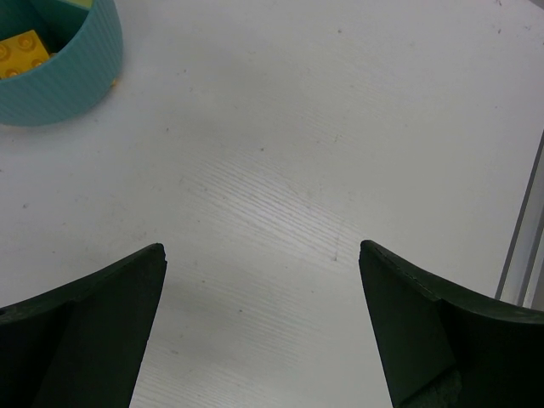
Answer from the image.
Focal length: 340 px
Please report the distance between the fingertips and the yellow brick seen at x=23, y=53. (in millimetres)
Distance is 202 millimetres.
